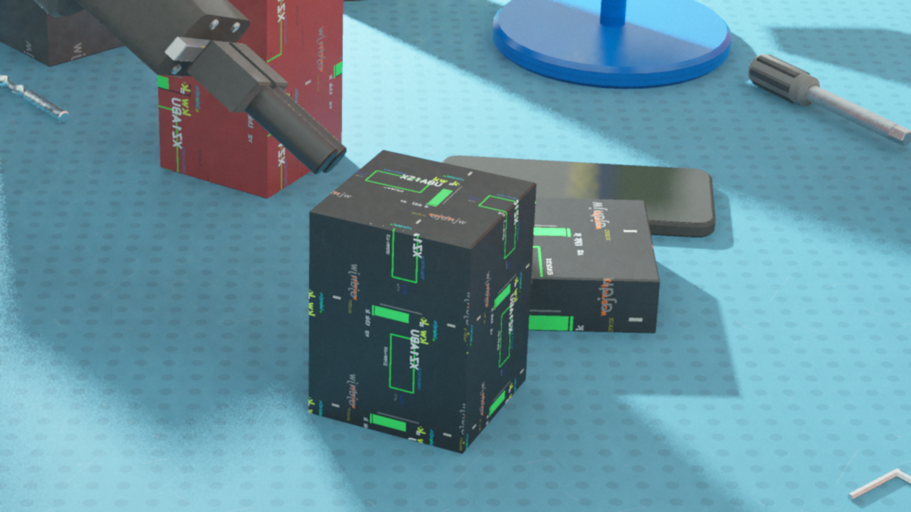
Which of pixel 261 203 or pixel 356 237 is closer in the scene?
pixel 356 237

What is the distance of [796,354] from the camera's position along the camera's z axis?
1.042m

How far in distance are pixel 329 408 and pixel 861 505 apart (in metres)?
0.228

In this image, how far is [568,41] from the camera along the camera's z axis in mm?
1341

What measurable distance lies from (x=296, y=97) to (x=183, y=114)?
0.060 m

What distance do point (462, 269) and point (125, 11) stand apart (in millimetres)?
183

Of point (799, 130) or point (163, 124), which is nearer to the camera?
point (163, 124)

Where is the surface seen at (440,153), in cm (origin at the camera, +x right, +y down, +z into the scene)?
(-0.8, -5.5, 122.6)

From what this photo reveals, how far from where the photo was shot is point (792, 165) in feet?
4.030

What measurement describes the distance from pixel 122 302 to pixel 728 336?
285 mm

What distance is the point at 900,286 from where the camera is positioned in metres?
1.106

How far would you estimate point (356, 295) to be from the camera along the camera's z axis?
3.098ft

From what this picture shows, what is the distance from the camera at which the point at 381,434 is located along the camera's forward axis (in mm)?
968

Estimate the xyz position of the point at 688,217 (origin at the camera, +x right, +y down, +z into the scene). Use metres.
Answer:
(0.118, -0.019, 1.147)

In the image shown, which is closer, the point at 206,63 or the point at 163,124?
the point at 206,63

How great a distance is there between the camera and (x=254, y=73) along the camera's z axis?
3.190 feet

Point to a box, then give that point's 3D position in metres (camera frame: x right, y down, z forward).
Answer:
(593, 267), at (0.064, 0.005, 1.051)

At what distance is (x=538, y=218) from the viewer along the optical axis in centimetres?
109.5
